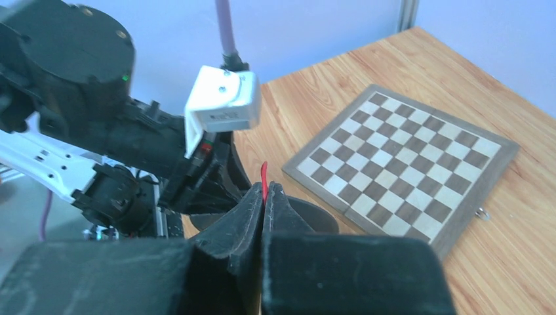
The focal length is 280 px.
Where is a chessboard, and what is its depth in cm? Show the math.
Location: (404, 167)
Edges: (336, 117), (476, 211)
Apparent size = sqrt((476 - 336)^2 + (211 - 117)^2) = 169 px
Physical size ≈ 28.4 cm
Distance = focal length * physical size / apparent size = 280 * 28.4 / 169 = 47.1 cm
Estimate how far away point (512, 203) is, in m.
0.432
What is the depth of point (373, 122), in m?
0.548
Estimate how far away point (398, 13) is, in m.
0.746
